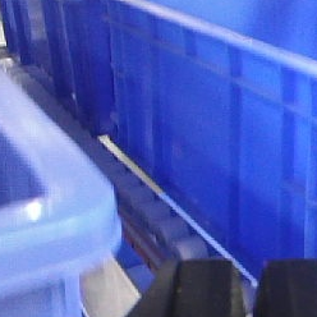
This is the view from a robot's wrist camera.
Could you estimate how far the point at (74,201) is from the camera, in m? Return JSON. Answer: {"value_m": 0.18}
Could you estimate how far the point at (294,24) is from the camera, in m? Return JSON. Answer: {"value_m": 0.72}
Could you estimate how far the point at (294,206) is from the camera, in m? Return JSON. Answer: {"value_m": 0.37}
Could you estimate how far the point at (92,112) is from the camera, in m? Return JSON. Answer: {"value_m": 0.67}
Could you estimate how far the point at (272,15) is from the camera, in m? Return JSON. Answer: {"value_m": 0.70}
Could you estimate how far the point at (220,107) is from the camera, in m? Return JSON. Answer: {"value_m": 0.43}
